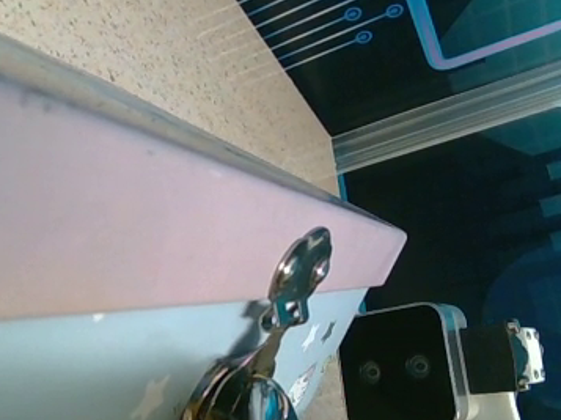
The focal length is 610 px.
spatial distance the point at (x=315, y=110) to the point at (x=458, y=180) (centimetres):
19.7
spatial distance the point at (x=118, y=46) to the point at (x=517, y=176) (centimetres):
54.4
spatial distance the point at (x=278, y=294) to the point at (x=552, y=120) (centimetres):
74.5
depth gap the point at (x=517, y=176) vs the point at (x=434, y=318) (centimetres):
53.4
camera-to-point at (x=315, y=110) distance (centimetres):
77.4
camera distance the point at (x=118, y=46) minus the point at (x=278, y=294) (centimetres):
25.8
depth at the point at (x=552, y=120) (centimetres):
74.6
